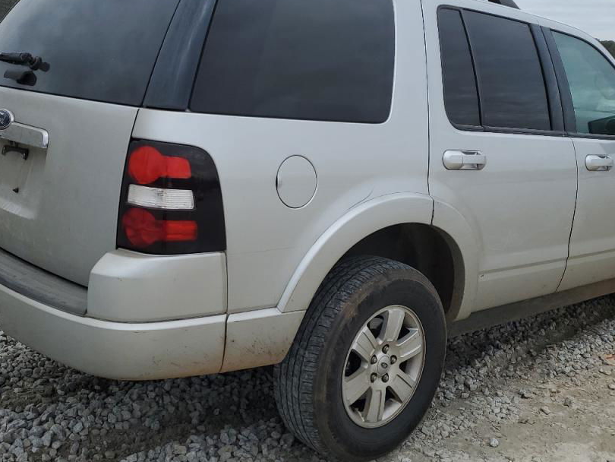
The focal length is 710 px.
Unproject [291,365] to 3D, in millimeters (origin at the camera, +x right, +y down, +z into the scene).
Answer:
(-56, 485, 2617)

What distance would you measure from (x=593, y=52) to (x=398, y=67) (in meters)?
1.80

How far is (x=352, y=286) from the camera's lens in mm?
2635

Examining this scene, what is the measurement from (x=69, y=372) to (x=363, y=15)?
218 cm

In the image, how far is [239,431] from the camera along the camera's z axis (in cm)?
308

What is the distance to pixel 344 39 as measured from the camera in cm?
270

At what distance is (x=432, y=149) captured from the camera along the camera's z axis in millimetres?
2899

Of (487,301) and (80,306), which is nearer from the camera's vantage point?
(80,306)

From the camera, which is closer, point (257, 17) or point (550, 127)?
point (257, 17)

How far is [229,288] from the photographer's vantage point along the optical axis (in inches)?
92.8

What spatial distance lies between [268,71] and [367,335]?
41.6 inches

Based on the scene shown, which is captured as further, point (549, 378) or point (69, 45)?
point (549, 378)

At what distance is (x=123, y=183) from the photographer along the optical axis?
2258 millimetres

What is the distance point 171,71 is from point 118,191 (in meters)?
0.42

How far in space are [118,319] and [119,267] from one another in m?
0.16

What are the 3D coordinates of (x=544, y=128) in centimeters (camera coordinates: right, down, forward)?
(117, -51, 348)

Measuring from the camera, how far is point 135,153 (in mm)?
2231

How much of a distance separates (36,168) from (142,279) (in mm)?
679

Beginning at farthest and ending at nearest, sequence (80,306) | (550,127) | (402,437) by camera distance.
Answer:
1. (550,127)
2. (402,437)
3. (80,306)

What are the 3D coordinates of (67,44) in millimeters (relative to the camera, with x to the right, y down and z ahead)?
(-888, -693, 2632)

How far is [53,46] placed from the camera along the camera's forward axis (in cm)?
269

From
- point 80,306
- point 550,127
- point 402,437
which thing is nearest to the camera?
point 80,306

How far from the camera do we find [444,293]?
3254 mm
